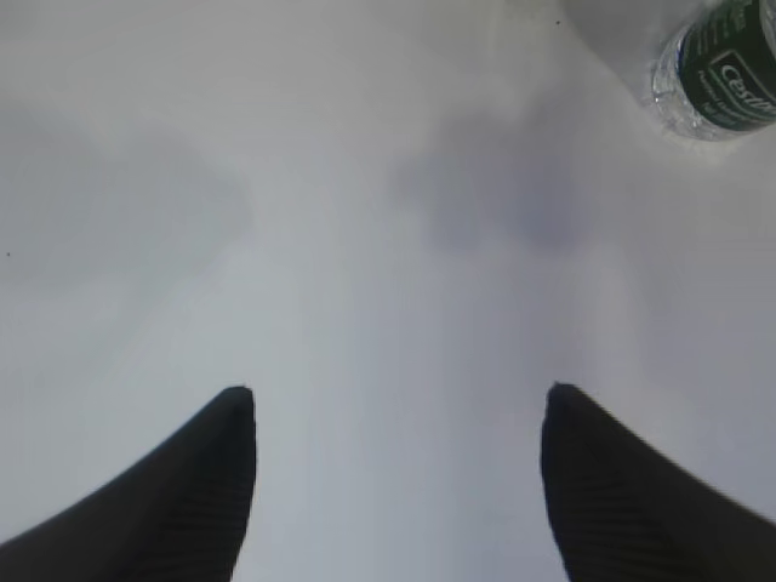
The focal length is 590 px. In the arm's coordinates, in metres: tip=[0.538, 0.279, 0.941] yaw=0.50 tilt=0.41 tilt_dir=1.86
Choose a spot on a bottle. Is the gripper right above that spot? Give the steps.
Bottle: at (715, 69)
Going straight down, the gripper lands at: (362, 349)
Error right in the image ~ 0.141 m
Error up in the image ~ 0.120 m
Image right, in the arm's axes = (cos(yaw), sin(yaw)) = (cos(0.50), sin(0.50)) = (0.878, 0.479)
Image up, in the arm's axes = (-sin(yaw), cos(yaw)) = (-0.479, 0.878)
Move = error right * image right + error up * image up = 0.141 * (0.878, 0.479) + 0.120 * (-0.479, 0.878) = (0.066, 0.173) m
New position = tip + move = (0.538, 0.279) + (0.066, 0.173) = (0.604, 0.452) m
Distance to move = sqrt(0.066**2 + 0.173**2) = 0.185 m
Lined up (within 0.02 m)? 0.185 >= 0.02, so no
